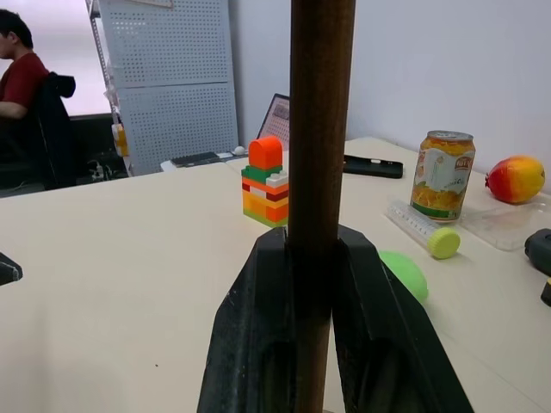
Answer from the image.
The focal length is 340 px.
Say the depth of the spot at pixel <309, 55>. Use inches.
The depth is 2.6 inches.
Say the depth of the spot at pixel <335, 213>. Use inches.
The depth is 3.1 inches.
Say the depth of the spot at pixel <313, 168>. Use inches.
The depth is 2.8 inches.
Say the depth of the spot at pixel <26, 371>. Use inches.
The depth is 9.7 inches.
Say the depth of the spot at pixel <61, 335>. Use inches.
The depth is 10.8 inches.
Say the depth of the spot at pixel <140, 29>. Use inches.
The depth is 45.3 inches.
